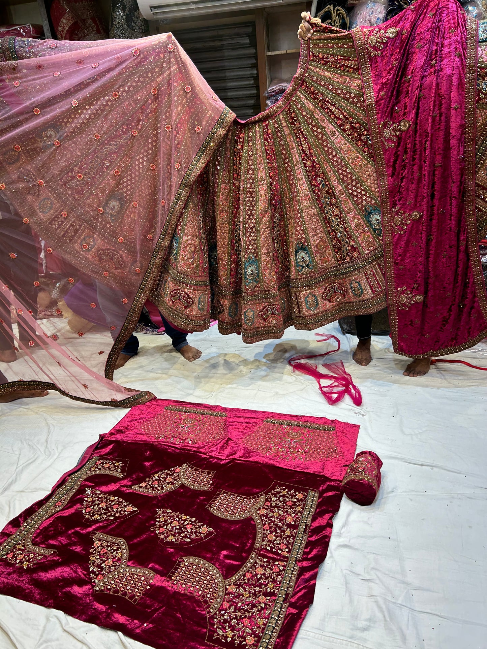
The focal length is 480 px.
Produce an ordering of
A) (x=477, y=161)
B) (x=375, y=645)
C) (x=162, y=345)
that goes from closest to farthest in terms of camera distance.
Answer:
(x=375, y=645) < (x=477, y=161) < (x=162, y=345)

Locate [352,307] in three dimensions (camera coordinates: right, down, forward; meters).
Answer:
(0.51, -0.08, 2.24)

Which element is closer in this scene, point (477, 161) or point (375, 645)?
point (375, 645)

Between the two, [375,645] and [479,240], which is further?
[479,240]

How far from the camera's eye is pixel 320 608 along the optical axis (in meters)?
1.28

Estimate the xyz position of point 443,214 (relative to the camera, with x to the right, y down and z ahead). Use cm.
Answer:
(84, -46, 201)

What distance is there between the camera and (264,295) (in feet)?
7.39

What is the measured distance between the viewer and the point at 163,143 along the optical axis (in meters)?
2.08

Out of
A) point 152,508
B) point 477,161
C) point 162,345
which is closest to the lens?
point 152,508

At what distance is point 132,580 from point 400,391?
140 centimetres

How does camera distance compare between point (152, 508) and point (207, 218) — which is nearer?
point (152, 508)

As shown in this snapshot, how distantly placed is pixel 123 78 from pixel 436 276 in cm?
157

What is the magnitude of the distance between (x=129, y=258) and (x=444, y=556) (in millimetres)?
1653

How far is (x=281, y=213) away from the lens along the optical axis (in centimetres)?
223

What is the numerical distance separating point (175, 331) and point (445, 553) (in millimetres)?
1776

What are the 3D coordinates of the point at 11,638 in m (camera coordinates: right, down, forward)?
(-0.61, 0.83, 1.26)

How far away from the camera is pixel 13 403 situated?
7.63ft

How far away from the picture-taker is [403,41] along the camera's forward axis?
1.94m

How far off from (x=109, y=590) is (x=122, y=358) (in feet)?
4.89

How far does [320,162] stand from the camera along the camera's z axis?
2.14 meters

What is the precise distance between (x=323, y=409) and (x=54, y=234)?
4.57 ft

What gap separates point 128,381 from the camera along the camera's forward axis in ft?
8.18

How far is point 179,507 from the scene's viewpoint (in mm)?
1623
